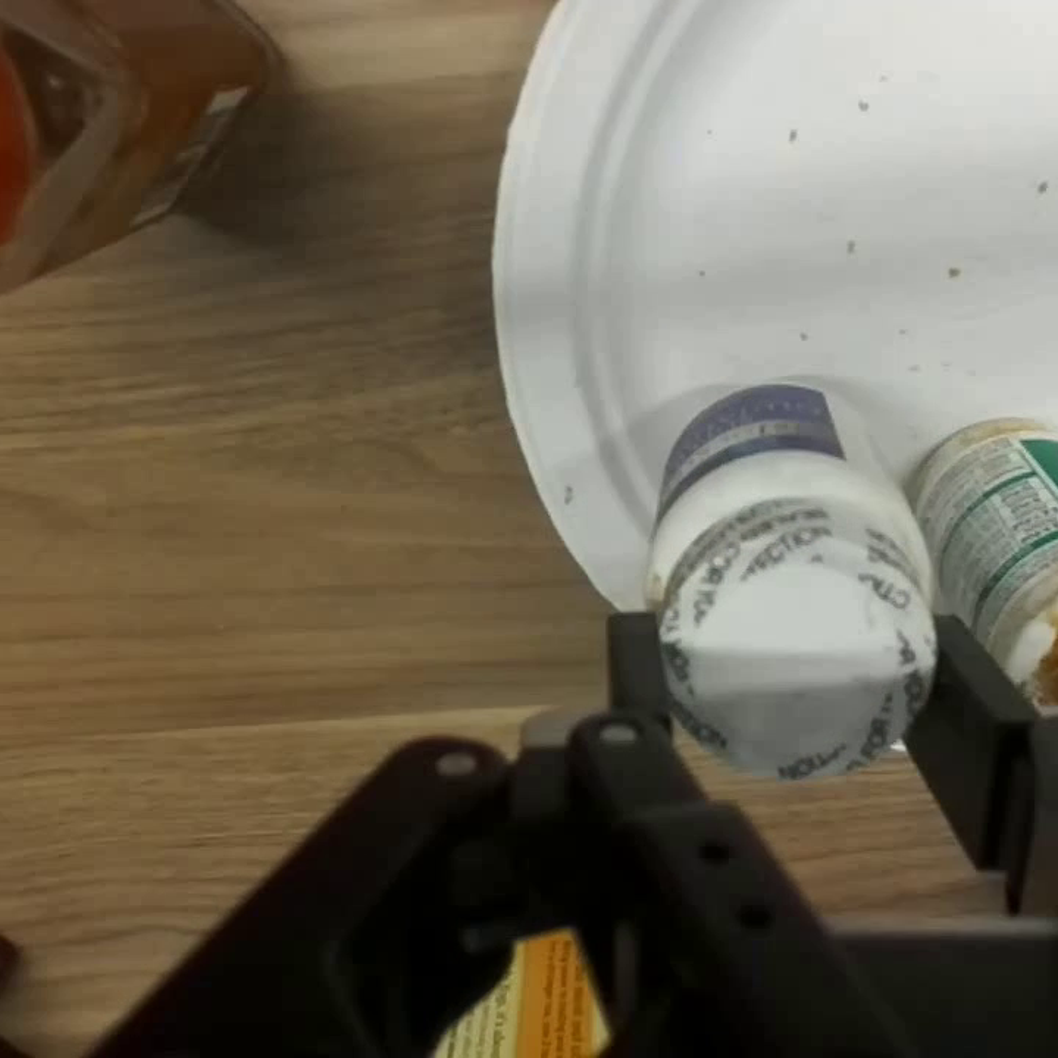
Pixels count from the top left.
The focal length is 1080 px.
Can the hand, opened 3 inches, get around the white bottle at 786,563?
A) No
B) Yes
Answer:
B
